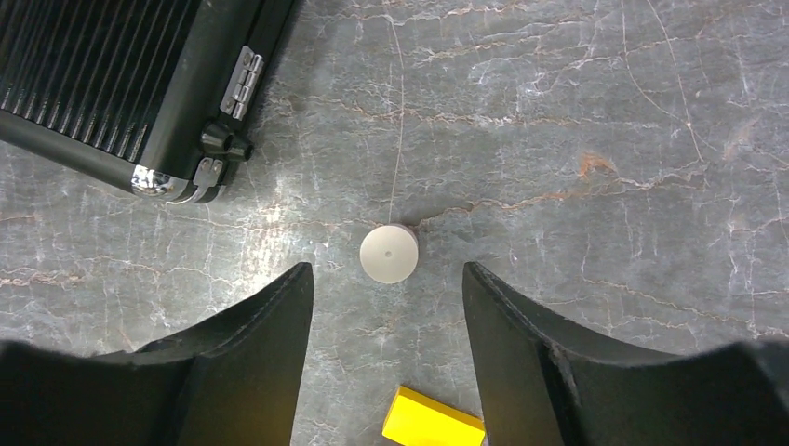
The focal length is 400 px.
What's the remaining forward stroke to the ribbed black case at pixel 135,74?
6.8 cm
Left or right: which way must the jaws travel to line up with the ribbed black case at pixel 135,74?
left
